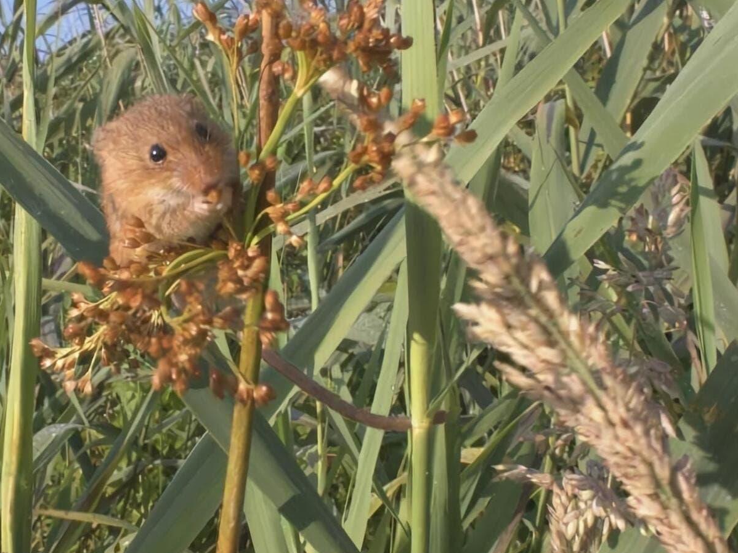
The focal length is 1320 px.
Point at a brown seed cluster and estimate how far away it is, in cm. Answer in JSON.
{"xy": [160, 313], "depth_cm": 22.6}
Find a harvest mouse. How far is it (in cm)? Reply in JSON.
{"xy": [165, 172], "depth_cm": 27.9}
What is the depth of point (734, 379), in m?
0.26
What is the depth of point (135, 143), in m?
0.30
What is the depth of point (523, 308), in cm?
17.9
